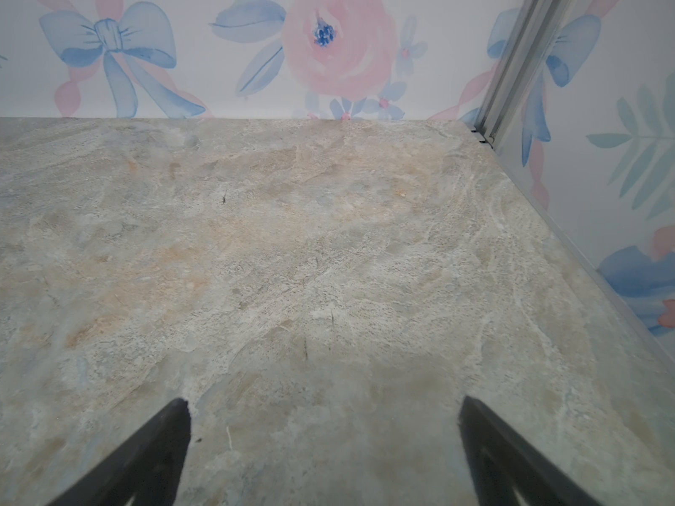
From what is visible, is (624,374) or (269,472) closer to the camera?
(269,472)

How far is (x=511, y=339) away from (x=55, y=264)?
1.114ft

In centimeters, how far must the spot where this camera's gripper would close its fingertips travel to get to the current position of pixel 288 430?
7.7

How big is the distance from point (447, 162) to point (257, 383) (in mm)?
299

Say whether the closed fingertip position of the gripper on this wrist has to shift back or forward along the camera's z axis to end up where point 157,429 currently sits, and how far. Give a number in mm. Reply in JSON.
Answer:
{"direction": "back", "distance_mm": 18}

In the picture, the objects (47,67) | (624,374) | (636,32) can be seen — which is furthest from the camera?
(47,67)

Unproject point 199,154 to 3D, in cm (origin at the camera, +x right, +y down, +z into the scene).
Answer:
(-15.5, -10.3, 31.2)

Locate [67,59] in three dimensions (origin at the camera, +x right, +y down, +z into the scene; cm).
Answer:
(-32.9, -22.2, 33.2)

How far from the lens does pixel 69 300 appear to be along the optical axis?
19.2 cm

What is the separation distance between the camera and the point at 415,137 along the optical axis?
0.370 m

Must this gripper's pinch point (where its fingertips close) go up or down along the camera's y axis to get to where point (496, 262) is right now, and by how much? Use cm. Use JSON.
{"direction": "up", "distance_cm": 4.3}

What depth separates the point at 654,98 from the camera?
0.261m

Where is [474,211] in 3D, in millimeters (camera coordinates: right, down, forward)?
(134, -39, 285)

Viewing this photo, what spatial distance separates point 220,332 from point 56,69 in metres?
0.406

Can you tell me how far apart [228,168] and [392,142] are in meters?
0.199

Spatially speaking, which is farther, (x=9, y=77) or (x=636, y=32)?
(x=9, y=77)

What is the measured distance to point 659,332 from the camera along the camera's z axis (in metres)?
0.261

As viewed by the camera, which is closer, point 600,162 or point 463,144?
point 600,162

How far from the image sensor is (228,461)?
0.473 ft

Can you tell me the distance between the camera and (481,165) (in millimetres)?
337

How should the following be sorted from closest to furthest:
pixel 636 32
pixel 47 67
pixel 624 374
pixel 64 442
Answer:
pixel 64 442
pixel 624 374
pixel 636 32
pixel 47 67

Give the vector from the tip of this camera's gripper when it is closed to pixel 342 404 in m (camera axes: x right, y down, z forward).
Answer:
(0.007, 0.032, 0.071)

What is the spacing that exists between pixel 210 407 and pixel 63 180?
0.273 m

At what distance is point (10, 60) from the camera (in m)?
0.325

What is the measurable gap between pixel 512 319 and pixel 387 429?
12.1 cm

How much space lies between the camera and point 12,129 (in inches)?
12.60

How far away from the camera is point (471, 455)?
0.091 m
